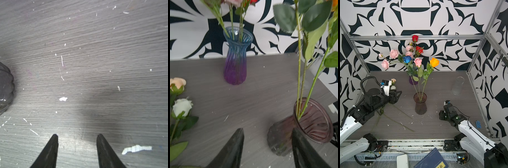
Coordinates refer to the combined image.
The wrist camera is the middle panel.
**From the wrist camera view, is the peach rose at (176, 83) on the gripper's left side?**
Yep

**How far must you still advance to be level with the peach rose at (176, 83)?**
The approach-axis offset between the TCP and the peach rose at (176, 83) is 245 millimetres.

